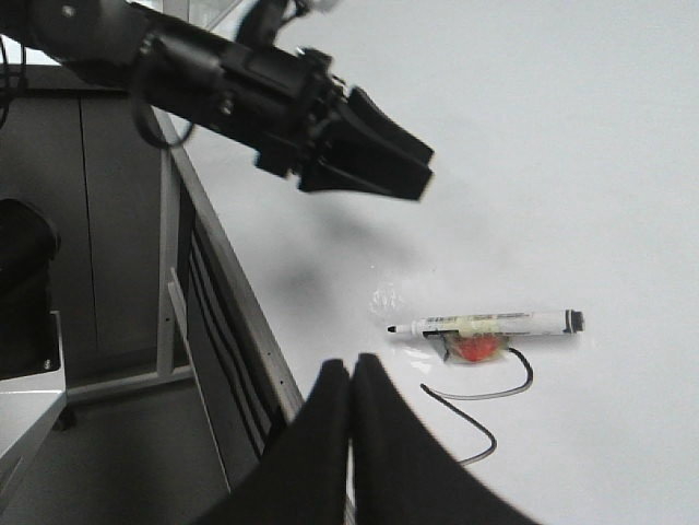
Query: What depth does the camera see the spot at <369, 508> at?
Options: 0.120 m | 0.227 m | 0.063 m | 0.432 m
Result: 0.063 m
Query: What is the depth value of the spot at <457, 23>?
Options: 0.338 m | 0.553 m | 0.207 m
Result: 0.553 m
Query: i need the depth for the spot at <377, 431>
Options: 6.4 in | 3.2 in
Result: 3.2 in
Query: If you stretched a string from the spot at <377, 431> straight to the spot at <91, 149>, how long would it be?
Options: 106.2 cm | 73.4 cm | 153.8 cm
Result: 106.2 cm
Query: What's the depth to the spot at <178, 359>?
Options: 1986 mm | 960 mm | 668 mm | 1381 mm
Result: 1381 mm
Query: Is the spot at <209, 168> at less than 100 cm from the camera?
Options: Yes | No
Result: Yes
